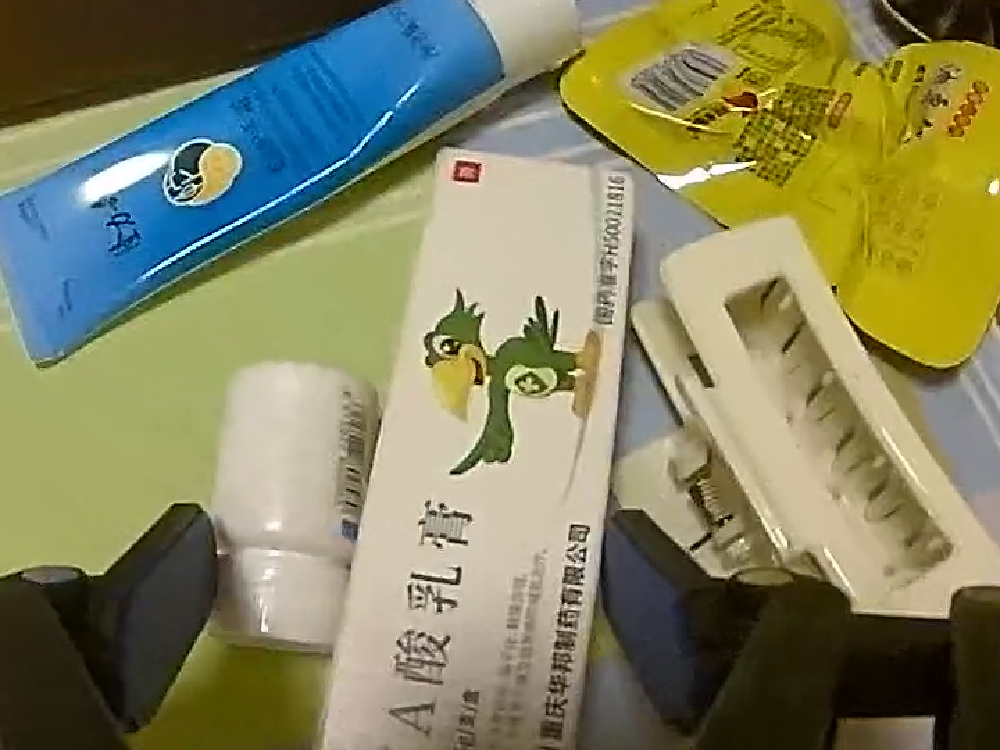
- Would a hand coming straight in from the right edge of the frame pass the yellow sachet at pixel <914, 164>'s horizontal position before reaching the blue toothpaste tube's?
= yes
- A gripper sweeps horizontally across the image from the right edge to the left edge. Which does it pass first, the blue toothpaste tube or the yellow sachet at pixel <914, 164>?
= the yellow sachet
